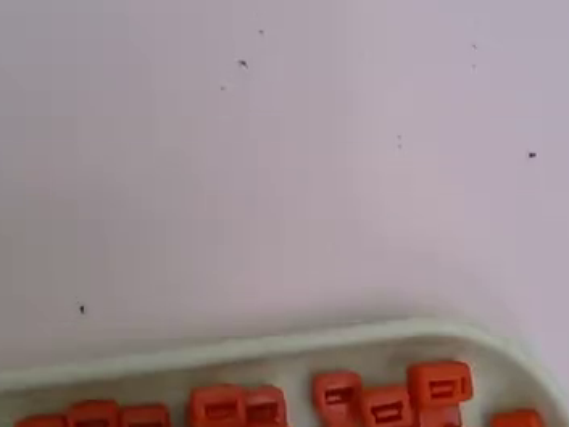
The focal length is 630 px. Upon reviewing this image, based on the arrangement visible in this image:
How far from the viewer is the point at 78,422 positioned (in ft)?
0.36

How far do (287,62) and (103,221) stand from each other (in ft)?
0.18

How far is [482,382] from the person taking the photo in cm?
13.1

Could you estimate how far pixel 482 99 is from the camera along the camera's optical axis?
6.14 inches

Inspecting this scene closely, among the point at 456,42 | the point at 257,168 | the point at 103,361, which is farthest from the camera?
the point at 456,42

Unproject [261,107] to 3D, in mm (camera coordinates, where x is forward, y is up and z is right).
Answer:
(142, 23, -5)

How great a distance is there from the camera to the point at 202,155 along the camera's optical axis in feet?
0.45

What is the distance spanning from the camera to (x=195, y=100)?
5.45 inches

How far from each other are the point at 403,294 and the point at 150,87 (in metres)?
0.07

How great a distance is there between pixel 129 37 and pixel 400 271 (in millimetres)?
78

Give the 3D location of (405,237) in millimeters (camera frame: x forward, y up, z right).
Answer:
(142, -6, 27)

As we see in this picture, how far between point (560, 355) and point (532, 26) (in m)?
0.08

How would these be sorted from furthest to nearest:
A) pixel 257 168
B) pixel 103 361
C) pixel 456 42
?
pixel 456 42
pixel 257 168
pixel 103 361

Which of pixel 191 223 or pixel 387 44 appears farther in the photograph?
pixel 387 44

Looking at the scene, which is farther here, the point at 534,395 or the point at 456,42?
the point at 456,42

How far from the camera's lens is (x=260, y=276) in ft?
0.43

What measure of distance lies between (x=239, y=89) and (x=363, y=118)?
29mm

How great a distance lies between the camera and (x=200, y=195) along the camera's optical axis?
13.4 centimetres

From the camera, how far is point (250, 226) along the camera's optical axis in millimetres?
134

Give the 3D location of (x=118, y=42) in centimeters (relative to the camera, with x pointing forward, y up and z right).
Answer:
(13.7, 3.7, -3.6)

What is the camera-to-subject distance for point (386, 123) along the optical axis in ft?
0.49

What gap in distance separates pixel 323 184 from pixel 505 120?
0.05 meters

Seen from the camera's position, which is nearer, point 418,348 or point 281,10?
point 418,348
